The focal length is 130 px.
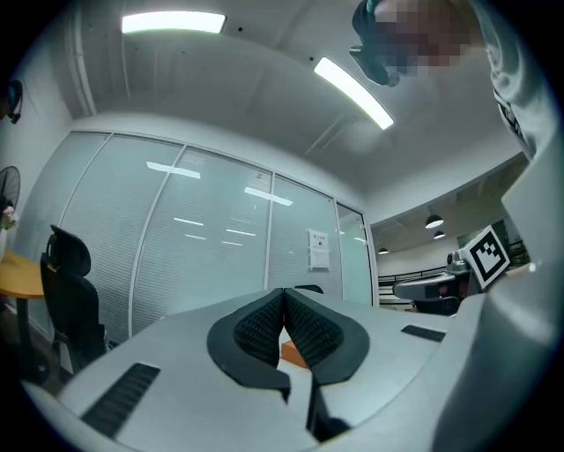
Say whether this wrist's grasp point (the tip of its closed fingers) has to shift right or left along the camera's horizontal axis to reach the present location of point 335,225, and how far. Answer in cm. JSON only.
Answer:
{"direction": "right", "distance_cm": 88.0}

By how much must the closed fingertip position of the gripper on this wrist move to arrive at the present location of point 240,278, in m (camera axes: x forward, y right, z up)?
(1.077, -0.417, -0.460)

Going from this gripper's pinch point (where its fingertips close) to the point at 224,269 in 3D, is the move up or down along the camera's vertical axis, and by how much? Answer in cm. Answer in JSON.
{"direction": "down", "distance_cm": 36.5}

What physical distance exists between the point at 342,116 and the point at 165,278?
302.0cm

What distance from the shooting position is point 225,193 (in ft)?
4.563

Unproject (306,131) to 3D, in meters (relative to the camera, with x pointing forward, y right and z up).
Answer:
(2.514, 0.500, 2.004)

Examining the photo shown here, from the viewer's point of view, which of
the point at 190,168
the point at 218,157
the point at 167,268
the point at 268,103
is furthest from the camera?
the point at 268,103

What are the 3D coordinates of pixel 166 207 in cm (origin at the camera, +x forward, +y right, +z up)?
(105.1, -113.0, 17.3)

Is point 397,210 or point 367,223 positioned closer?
point 397,210

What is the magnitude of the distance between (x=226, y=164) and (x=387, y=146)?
3.662 m

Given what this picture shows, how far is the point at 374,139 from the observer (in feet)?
7.974

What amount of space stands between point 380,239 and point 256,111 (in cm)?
801.0

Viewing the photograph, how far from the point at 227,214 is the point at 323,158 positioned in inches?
97.13

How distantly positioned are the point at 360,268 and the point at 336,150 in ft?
8.947

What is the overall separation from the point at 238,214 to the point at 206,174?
0.608 m

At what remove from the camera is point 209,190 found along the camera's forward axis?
4.309 ft

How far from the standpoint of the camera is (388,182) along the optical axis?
2.690m

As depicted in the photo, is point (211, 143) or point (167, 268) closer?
point (167, 268)

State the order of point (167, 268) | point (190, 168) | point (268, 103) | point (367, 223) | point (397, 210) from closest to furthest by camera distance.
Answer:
1. point (167, 268)
2. point (190, 168)
3. point (268, 103)
4. point (397, 210)
5. point (367, 223)

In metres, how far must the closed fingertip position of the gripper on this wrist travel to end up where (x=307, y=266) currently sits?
1.600

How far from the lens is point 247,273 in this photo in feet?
4.049

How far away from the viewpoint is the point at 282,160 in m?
2.052

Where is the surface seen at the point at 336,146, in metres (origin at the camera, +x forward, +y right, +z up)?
(2.775, 1.260, 1.846)

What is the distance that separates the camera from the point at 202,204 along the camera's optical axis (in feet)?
4.046

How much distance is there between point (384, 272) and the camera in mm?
5945

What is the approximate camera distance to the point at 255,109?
2.101m

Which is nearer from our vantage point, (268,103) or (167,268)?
(167,268)
